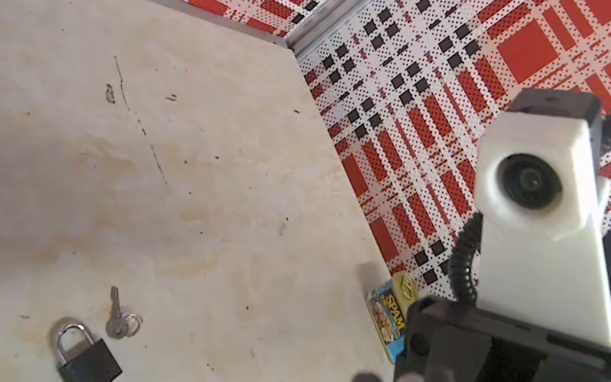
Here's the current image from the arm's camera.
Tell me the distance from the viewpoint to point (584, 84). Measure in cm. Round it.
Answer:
66cm
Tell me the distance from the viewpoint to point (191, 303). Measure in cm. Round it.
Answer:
51cm
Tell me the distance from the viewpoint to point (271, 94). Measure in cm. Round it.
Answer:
77cm
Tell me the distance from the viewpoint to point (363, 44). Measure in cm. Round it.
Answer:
87cm
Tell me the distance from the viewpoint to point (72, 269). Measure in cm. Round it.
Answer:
44cm
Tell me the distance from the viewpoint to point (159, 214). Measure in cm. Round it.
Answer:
52cm
